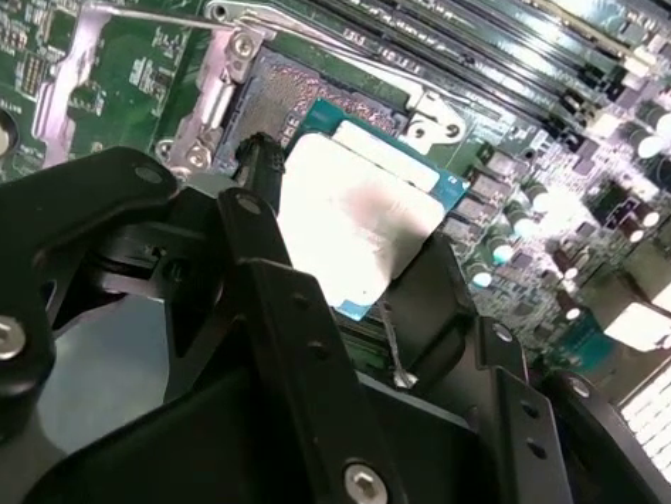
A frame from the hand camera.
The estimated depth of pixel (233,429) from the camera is 0.07 m.
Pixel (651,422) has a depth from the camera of 0.23 m.
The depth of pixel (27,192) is 0.08 m.
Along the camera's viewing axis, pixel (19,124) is 0.21 m out.
